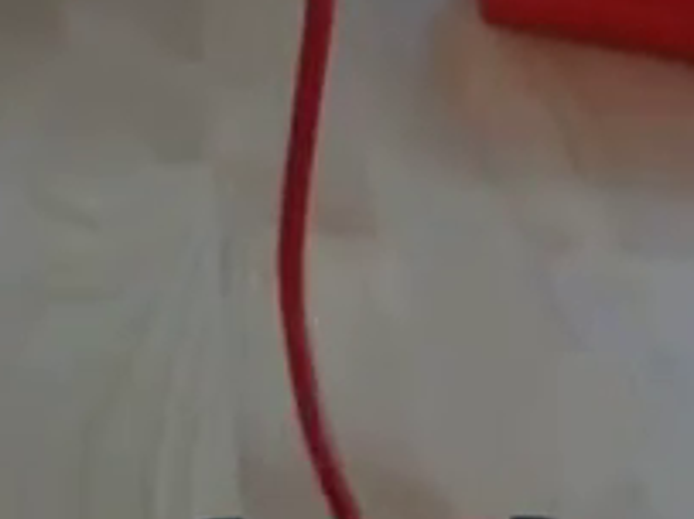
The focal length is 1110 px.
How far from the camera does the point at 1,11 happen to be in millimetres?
348

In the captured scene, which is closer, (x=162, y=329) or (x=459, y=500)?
(x=459, y=500)

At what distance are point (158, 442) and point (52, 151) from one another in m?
0.106

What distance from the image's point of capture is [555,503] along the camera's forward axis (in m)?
0.226

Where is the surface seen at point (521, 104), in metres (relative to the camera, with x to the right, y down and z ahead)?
(0.054, -0.048, 0.362)

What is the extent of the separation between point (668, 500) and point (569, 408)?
0.030 metres

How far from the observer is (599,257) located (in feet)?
0.990

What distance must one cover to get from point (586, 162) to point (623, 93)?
0.165 feet

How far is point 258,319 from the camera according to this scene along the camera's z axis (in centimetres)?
25.5

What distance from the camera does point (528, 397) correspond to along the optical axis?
0.251m

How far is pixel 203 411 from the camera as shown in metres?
0.229

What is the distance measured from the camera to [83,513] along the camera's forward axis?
0.201 metres

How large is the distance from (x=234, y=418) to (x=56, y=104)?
12.8cm

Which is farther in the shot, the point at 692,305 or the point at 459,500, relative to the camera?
the point at 692,305

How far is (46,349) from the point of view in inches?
9.20

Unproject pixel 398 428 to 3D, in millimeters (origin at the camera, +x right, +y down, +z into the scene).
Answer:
(11, 36, 235)
